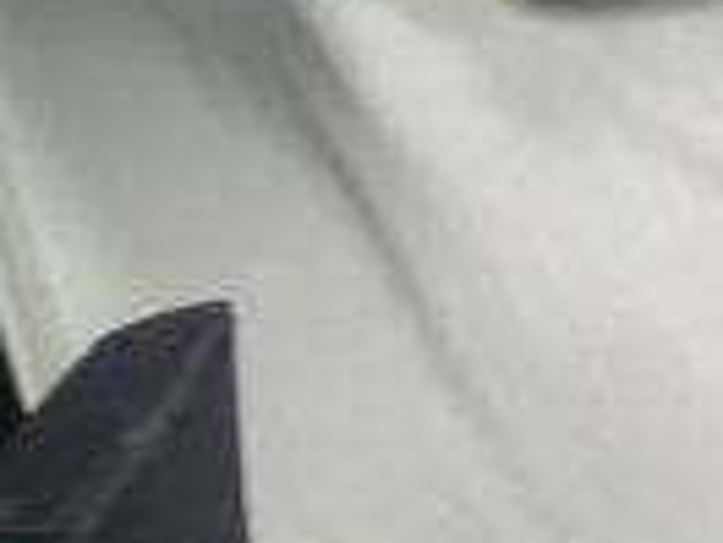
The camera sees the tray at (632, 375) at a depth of 0.226m.
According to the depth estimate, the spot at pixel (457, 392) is 0.232m from the camera.
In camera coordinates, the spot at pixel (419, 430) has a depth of 0.229m.
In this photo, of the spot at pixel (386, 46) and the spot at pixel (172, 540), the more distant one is the spot at pixel (386, 46).
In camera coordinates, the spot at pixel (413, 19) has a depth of 0.298m.
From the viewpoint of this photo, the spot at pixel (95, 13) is 0.322m away.
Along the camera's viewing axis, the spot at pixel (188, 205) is 0.276m out.
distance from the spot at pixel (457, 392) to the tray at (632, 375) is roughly 0.034m
